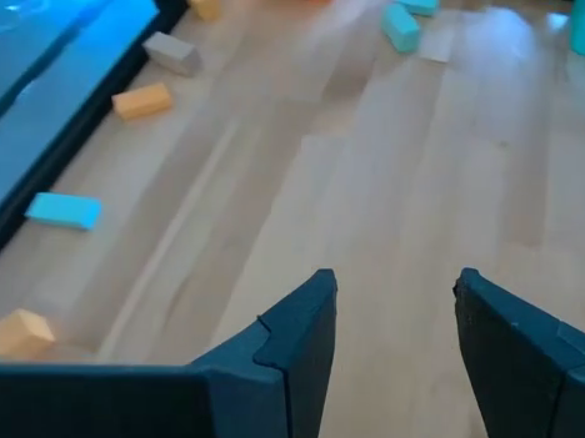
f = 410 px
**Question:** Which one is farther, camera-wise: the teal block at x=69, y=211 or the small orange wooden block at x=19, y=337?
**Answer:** The teal block

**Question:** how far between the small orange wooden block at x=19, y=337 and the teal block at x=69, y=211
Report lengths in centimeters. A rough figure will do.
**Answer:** 13 cm

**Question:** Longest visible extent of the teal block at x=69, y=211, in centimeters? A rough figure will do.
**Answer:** 7 cm

